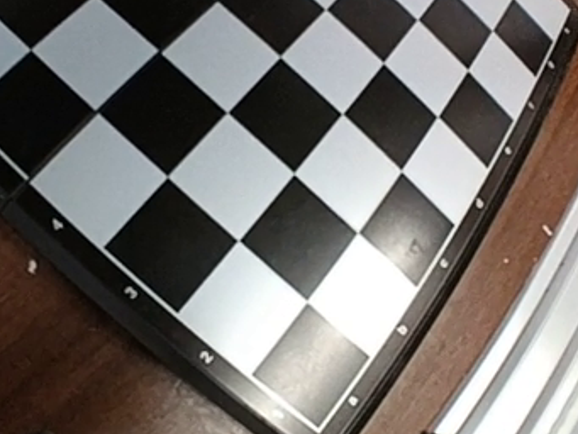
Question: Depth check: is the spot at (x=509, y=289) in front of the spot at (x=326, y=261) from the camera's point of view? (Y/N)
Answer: N

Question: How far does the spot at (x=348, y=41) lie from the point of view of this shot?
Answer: It's 218 millimeters away.

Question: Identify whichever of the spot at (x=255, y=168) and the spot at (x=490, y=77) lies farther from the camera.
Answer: The spot at (x=490, y=77) is further away.

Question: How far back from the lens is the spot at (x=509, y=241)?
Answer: About 253 millimeters.

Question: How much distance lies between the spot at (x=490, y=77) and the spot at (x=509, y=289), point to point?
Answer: It comes to 96 millimeters.

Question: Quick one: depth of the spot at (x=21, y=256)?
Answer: Close to 177 millimeters.

